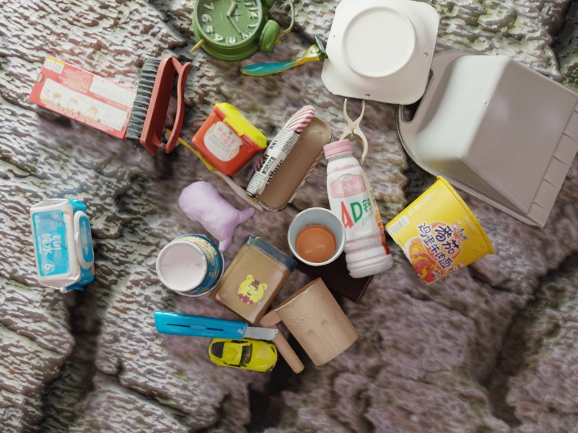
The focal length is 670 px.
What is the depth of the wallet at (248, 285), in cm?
99.6
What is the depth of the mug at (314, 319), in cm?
99.6
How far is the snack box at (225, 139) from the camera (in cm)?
99.2
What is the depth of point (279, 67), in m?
1.01
